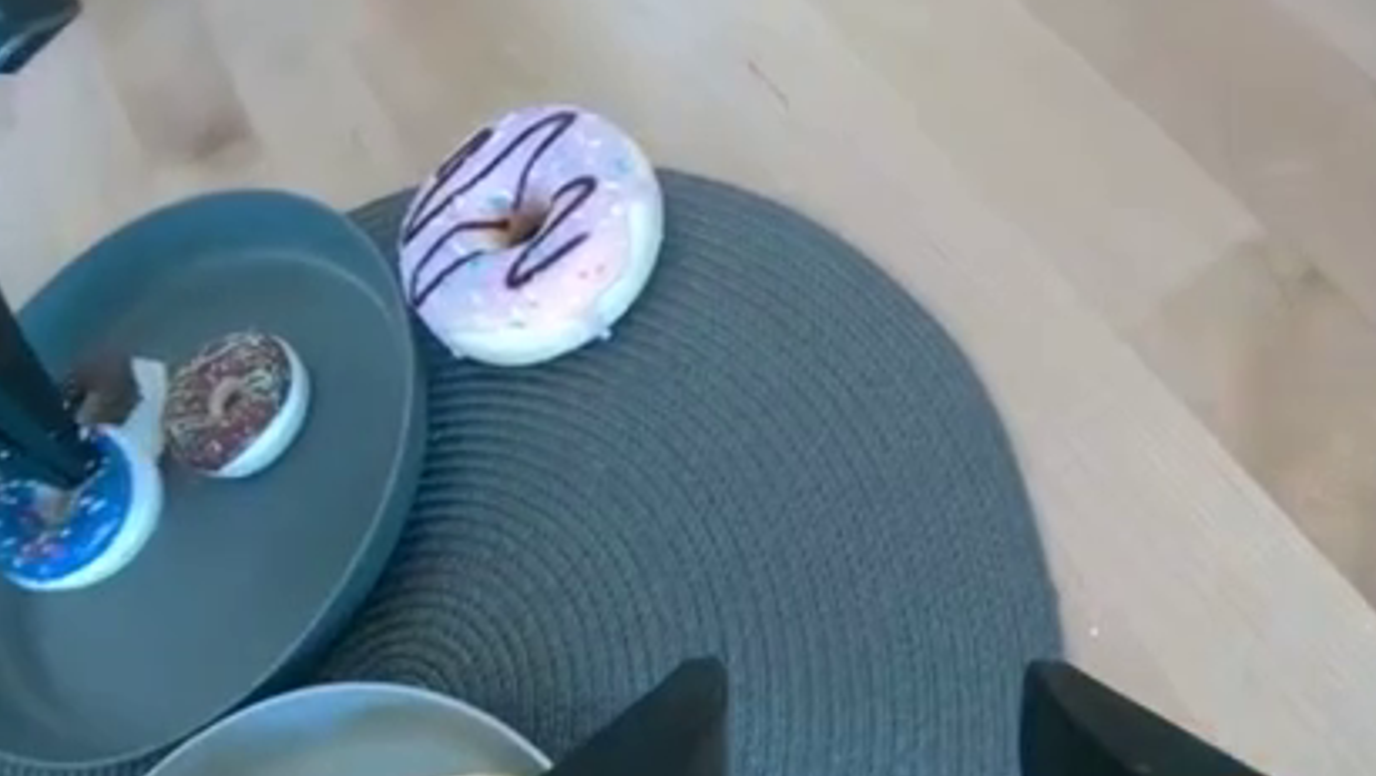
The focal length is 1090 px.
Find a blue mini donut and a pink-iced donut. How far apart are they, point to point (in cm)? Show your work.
Blue mini donut: pixel (45, 529), depth ≈ 30.0 cm
Pink-iced donut: pixel (531, 226), depth ≈ 31.6 cm
Offset in the image plane ≈ 15.9 cm
Depth offset = 31.6 - 30.0 = 1.6 cm
Straight-line distance = √(offset in the image plane² + depth offset²) = √(15.9² + 1.6²) = 16.0 cm
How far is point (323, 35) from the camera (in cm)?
42.5
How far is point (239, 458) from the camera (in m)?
0.335
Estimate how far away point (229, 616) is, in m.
0.334
